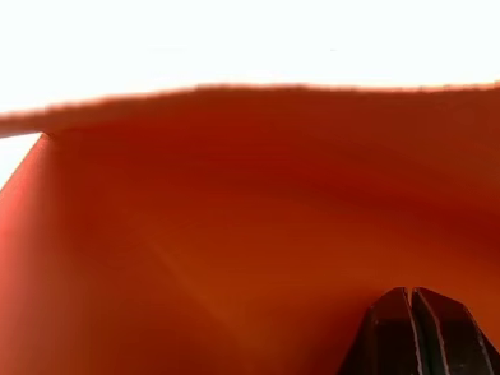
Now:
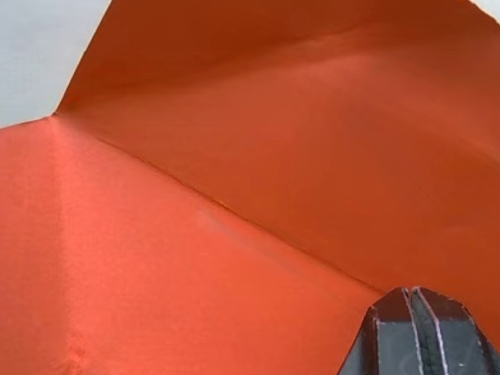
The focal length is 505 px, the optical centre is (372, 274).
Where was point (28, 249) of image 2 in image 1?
out of view
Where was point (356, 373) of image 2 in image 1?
on the gripper
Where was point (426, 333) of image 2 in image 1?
on the gripper
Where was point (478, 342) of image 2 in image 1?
on the gripper
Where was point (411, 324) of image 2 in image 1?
on the gripper
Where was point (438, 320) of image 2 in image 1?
on the gripper
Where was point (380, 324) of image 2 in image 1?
on the gripper
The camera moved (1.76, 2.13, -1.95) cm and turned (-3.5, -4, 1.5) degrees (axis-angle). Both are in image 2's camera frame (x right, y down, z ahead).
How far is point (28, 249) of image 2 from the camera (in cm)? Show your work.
In image 1: out of view, so can't triangulate
Estimated depth ≈ 9.1 cm
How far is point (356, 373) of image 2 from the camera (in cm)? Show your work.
In image 1: it moves with the camera, so can't triangulate
Estimated depth ≈ 6.1 cm
